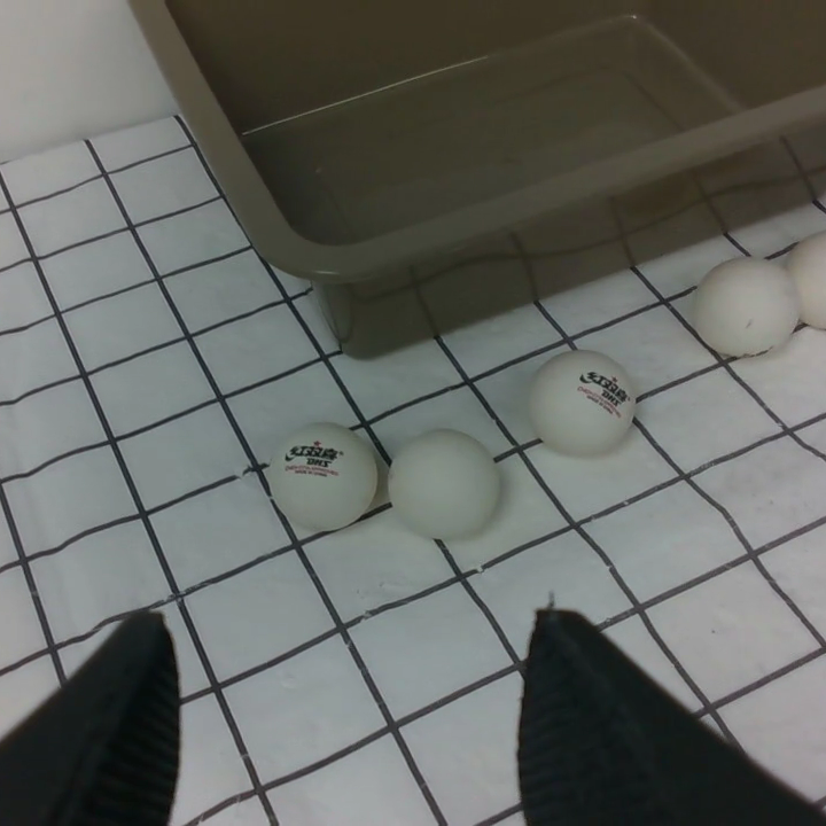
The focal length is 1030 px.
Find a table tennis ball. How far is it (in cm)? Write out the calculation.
Position in the image: (442, 472)
Edges: (393, 460), (494, 510)
Span in the image = √((494 - 393)² + (510 - 460)²) = 113 px
True span ≈ 3.9 cm
Distance from the camera = focal length × true span / span in the image = 1030 × 3.9 / 113 = 35.5 cm
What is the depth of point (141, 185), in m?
0.511
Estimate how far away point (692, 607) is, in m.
0.359
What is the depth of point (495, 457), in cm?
40.2
